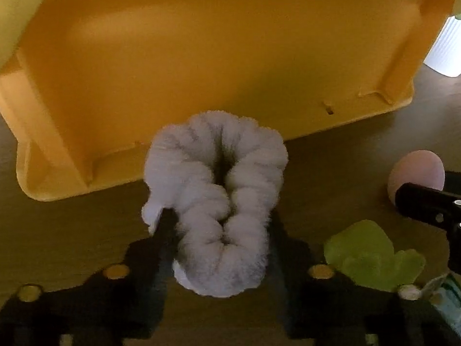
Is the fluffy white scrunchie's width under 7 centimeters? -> yep
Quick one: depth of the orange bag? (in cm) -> 11.3
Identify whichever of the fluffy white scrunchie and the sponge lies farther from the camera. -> sponge
